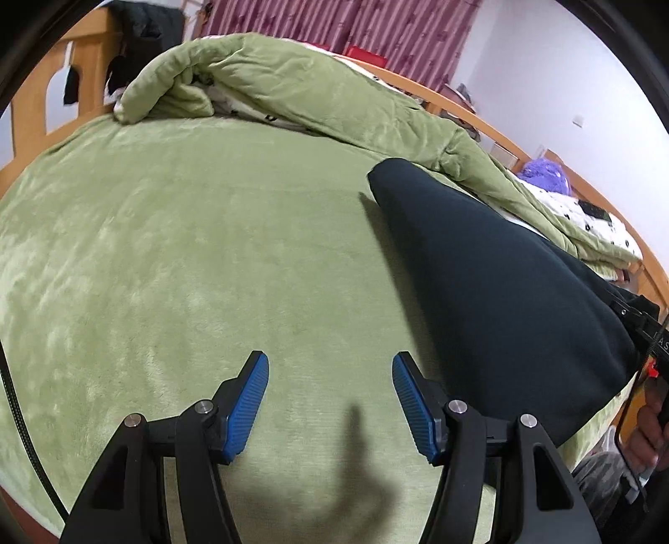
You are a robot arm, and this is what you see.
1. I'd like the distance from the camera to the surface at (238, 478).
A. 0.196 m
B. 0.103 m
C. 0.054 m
B
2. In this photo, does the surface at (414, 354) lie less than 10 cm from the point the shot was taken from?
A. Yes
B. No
B
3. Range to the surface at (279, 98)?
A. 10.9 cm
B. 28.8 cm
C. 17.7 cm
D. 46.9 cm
D
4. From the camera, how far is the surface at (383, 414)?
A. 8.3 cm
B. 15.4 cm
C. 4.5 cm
B
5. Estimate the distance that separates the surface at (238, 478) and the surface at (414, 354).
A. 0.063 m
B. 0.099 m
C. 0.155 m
C
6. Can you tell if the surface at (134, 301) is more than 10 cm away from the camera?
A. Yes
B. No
A
